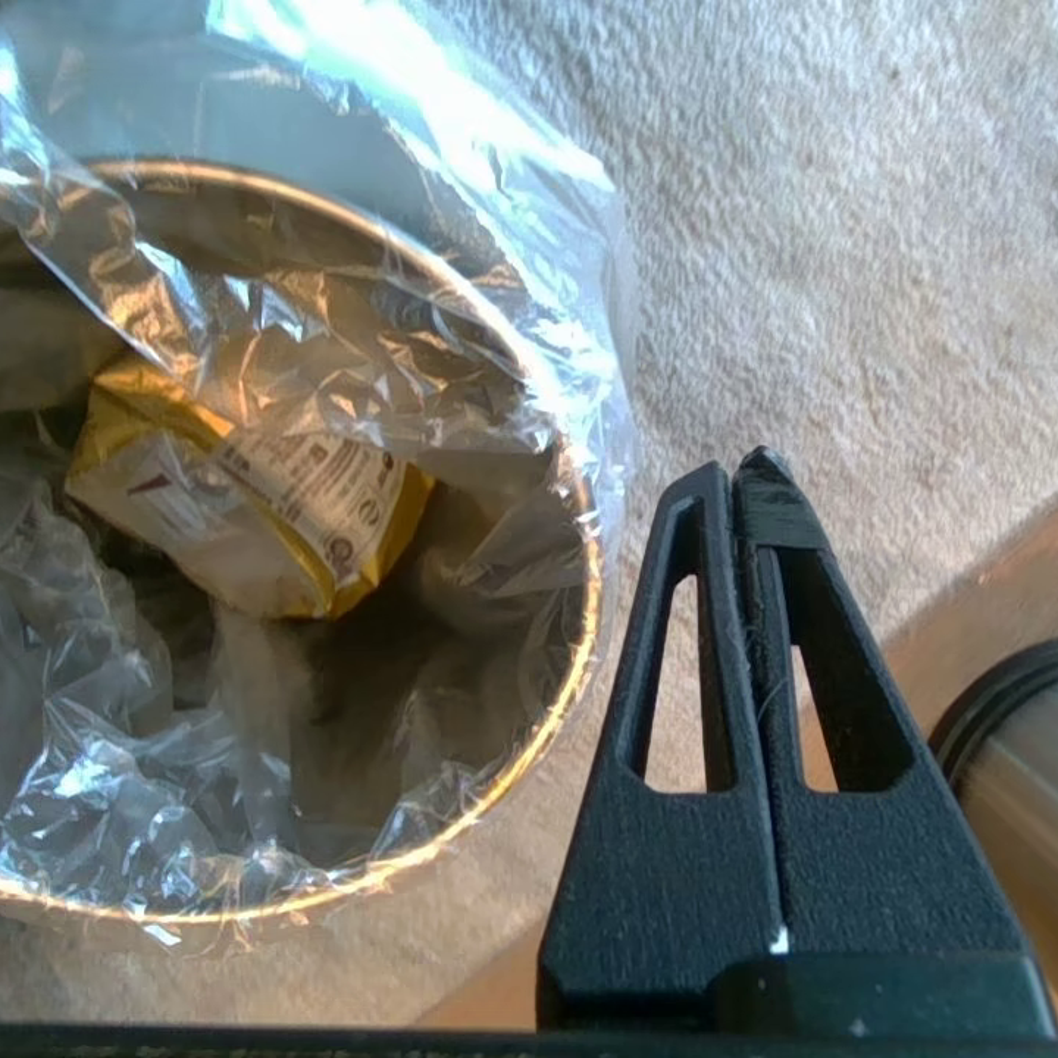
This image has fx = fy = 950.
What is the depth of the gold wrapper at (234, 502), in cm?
36.3
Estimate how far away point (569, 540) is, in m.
0.257
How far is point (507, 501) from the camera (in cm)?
26.9
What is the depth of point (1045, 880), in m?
0.563
